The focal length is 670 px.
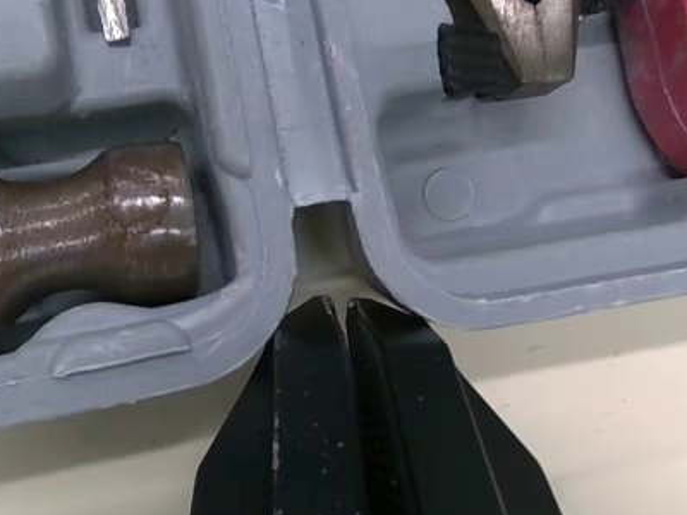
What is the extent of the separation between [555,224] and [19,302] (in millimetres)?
77

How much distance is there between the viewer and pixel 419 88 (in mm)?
91

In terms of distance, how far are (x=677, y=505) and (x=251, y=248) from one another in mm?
85

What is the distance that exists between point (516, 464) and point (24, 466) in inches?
2.68

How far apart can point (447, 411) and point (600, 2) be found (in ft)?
0.23

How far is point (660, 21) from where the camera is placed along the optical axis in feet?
0.34

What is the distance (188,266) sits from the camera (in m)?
0.08

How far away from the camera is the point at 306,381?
0.254 ft

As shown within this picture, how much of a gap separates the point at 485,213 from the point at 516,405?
0.102 feet

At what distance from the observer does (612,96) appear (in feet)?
0.37

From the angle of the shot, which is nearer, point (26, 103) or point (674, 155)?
point (26, 103)

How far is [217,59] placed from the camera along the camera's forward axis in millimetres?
81

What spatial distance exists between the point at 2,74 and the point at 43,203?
17 mm

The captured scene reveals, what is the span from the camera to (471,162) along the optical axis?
0.11m

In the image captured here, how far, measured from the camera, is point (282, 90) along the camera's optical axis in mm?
84

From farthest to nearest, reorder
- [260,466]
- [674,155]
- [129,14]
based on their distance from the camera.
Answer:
[674,155], [129,14], [260,466]

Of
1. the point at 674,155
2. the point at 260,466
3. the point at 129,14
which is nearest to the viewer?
the point at 260,466

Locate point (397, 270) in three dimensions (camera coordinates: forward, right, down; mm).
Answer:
(83, 6, 2)

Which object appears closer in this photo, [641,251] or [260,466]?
[260,466]

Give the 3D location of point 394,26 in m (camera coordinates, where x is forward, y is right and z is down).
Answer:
(0.090, 0.007, -0.031)

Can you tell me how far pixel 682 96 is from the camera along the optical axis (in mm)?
102

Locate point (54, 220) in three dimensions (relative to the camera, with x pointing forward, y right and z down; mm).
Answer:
(78, -35, -4)

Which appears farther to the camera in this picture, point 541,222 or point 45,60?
point 541,222
